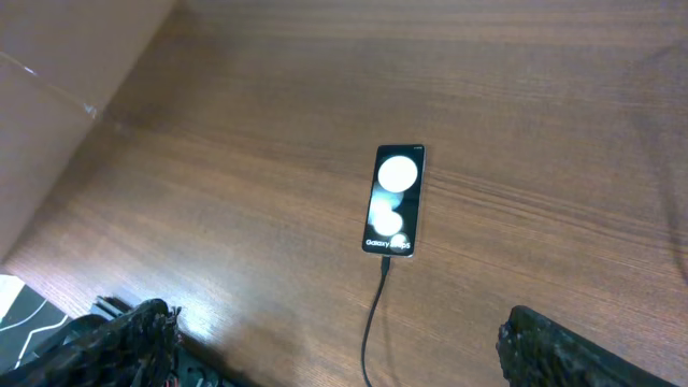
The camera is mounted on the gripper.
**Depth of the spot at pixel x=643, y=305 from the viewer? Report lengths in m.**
0.350 m

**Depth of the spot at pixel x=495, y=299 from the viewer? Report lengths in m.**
0.397 m

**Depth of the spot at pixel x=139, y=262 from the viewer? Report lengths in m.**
0.607 m

